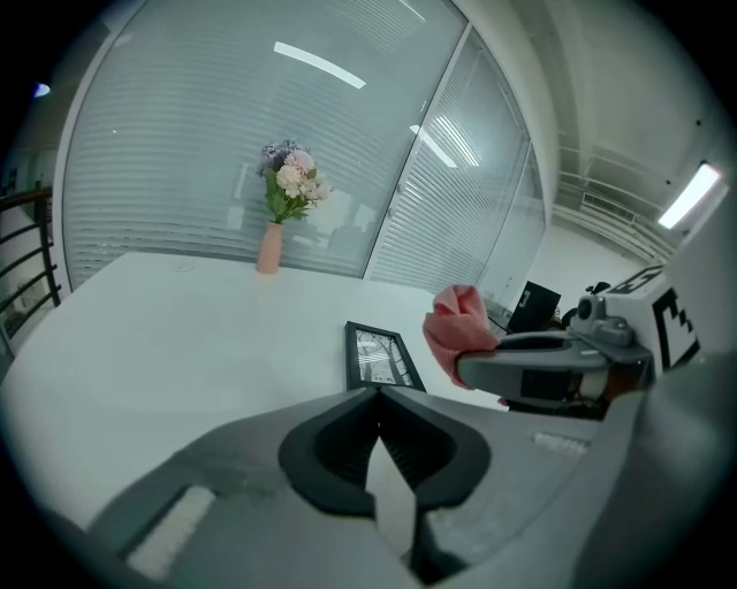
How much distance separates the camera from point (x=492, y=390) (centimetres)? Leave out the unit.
9.7
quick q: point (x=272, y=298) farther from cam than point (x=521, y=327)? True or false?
False
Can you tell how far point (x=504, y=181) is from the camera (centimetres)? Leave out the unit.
88.3
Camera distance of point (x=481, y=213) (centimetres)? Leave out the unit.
89.4
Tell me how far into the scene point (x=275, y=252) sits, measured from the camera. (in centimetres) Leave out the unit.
39.3
